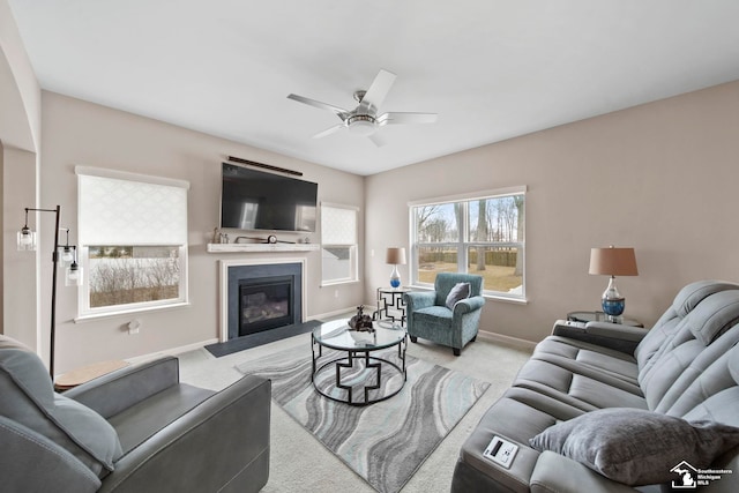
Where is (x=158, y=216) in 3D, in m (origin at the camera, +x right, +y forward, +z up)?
(-2.35, 3.18, 0.33)

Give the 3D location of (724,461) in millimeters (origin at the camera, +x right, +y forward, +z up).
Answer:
(938, 752, -567)

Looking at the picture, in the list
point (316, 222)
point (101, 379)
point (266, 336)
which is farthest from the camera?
point (316, 222)

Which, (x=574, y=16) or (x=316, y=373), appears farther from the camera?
(x=316, y=373)

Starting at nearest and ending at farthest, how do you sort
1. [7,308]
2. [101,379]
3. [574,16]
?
[101,379] < [574,16] < [7,308]

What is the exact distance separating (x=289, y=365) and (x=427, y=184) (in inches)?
127

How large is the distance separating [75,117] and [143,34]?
1516 mm

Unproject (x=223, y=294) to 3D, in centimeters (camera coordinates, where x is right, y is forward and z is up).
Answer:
(-186, 363, -62)

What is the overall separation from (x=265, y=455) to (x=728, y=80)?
14.3ft

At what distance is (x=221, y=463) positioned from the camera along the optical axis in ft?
3.75

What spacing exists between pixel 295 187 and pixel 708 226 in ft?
14.8

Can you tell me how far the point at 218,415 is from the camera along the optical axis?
1128 mm

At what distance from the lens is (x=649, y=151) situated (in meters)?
2.75

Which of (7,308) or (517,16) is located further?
(7,308)

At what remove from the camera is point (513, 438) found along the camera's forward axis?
1160 millimetres

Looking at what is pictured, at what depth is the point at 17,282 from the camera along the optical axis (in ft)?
7.43

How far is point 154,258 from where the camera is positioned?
3.21 meters

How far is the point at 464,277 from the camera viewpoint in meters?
3.81

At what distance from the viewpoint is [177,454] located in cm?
97

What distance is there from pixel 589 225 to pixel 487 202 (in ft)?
3.95

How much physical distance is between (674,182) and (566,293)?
4.61 feet

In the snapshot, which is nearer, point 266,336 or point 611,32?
point 611,32

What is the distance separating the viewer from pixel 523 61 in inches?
83.7
